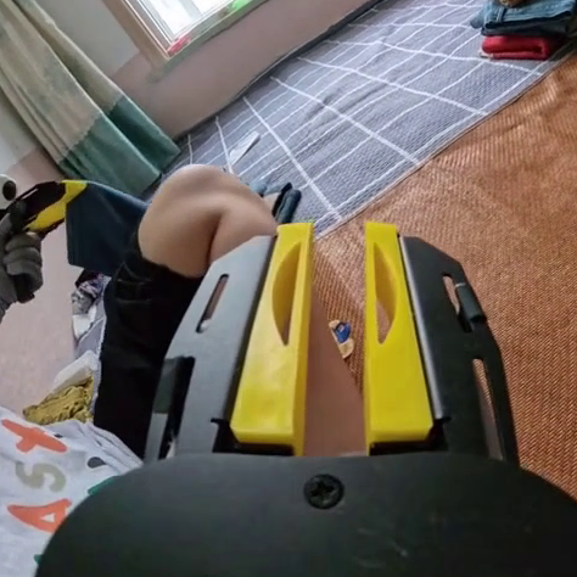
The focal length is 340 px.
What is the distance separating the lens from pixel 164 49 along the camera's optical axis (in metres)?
1.564

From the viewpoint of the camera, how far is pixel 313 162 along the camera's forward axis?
0.841m

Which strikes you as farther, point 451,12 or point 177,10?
point 177,10

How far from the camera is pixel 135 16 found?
54.31 inches

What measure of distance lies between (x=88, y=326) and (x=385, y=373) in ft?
4.321

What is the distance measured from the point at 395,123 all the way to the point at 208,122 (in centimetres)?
138.5

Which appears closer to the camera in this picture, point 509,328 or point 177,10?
point 509,328

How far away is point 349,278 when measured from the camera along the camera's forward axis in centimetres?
54.0

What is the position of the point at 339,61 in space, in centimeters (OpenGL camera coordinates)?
(19.0, 97.0, -124.5)

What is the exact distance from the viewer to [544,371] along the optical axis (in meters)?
0.298

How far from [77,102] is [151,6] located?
82.6 centimetres

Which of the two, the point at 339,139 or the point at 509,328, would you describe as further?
the point at 339,139

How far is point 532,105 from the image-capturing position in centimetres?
49.9

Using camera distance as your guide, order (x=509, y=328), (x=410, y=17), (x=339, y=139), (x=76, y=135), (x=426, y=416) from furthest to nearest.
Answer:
1. (x=76, y=135)
2. (x=410, y=17)
3. (x=339, y=139)
4. (x=509, y=328)
5. (x=426, y=416)

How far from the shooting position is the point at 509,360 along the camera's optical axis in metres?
0.331

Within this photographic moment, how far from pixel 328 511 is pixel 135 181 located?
1.919 metres

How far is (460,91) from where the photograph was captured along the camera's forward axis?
661mm

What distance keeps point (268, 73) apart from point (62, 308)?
159.8cm

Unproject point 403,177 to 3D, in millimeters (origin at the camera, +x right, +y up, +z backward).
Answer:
(221, 213, -608)

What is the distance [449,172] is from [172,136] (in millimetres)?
1763

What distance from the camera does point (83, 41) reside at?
1.379 m

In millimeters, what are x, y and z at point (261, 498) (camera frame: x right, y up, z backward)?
(-5, -34, -51)

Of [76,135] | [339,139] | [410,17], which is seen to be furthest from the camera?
[76,135]
